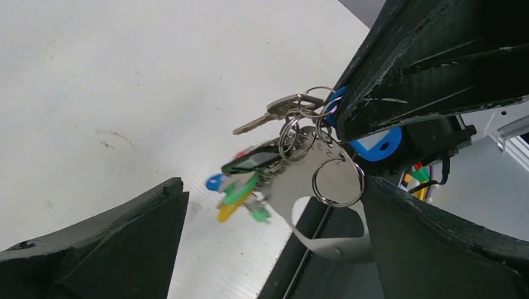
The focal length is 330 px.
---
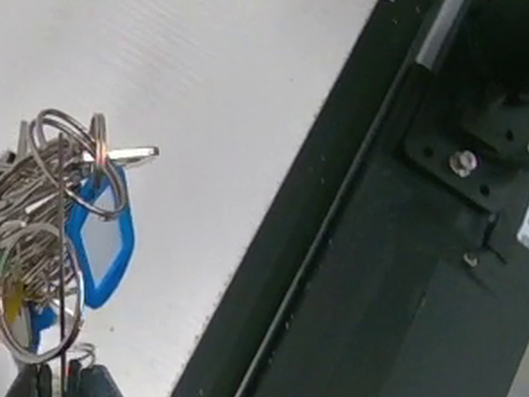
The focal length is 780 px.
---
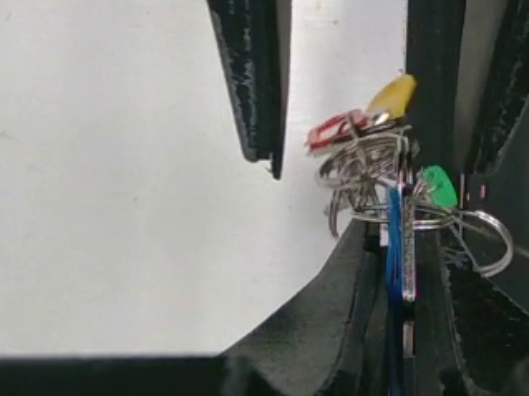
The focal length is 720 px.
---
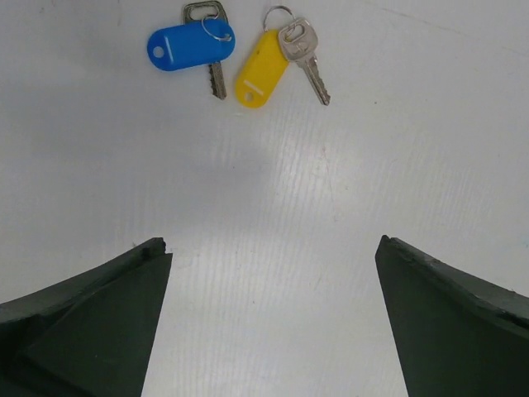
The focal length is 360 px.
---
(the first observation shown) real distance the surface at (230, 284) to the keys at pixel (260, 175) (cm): 24.0
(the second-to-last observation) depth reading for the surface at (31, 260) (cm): 44.8
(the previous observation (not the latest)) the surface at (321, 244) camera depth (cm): 42.8
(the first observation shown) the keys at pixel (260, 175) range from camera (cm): 16.0
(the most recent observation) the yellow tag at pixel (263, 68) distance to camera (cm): 22.3
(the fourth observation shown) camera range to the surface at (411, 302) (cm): 10.9
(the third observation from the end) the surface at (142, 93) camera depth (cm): 40.6
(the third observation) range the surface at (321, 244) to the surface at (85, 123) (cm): 15.1
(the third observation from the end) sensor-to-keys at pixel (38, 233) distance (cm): 13.9
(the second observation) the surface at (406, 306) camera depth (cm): 44.0
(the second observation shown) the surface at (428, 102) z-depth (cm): 47.8
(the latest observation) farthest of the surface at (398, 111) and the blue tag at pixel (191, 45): surface at (398, 111)
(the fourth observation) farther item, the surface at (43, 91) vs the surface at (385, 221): surface at (385, 221)
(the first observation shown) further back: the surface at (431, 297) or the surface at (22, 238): surface at (22, 238)
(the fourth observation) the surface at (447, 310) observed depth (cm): 8.7
